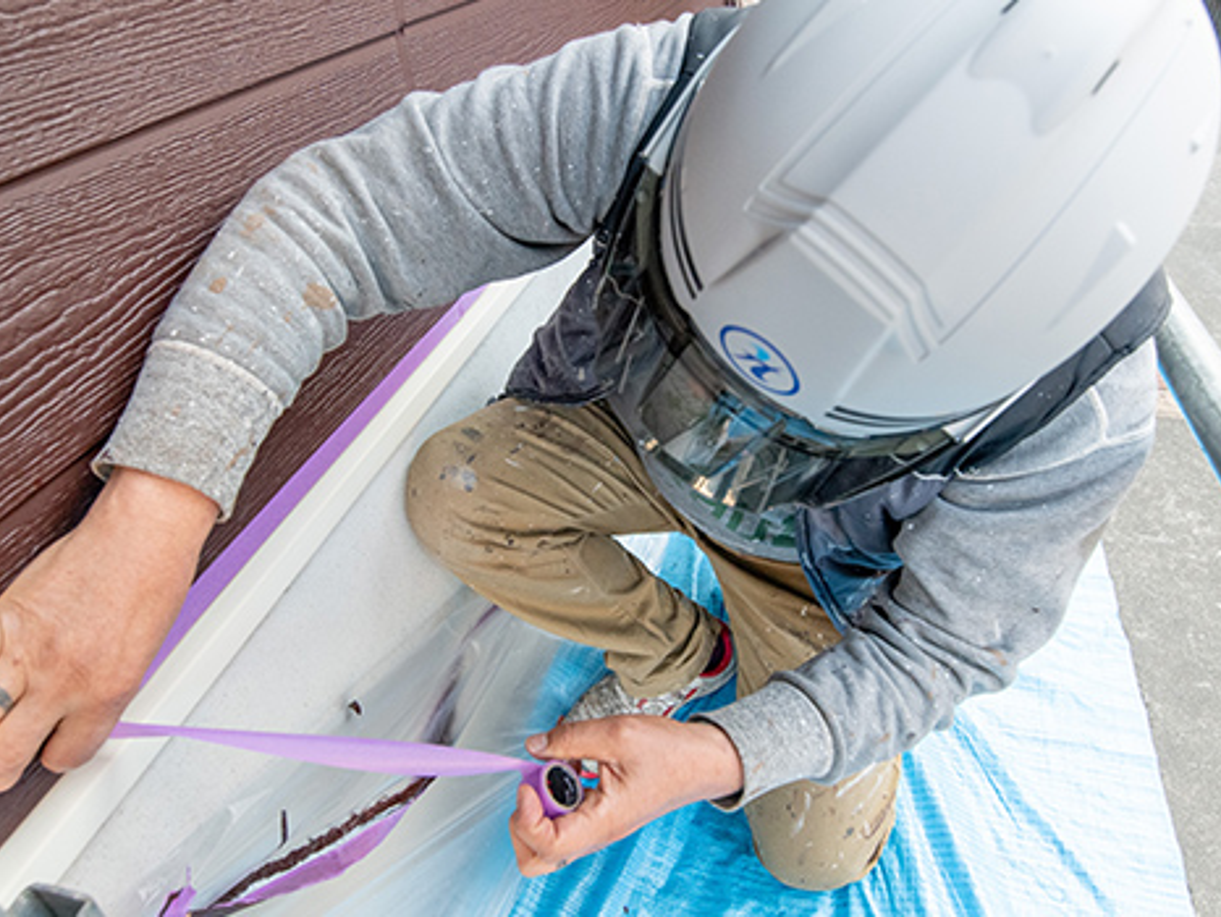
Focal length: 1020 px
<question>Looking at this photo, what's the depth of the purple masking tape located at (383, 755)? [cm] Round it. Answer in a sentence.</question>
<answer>Seen from the camera, the purple masking tape located at (383, 755) lies at a depth of 56 centimeters.</answer>
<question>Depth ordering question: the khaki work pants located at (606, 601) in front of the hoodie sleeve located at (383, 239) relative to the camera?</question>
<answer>no</answer>
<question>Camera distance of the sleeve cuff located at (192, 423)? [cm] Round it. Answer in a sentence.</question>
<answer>The sleeve cuff located at (192, 423) has a depth from the camera of 49 centimeters.</answer>
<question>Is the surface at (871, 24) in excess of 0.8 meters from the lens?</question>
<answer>no</answer>
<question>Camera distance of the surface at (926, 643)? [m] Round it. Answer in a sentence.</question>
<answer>From the lens, the surface at (926, 643) is about 0.64 meters away.</answer>
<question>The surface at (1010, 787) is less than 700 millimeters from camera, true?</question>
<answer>no</answer>
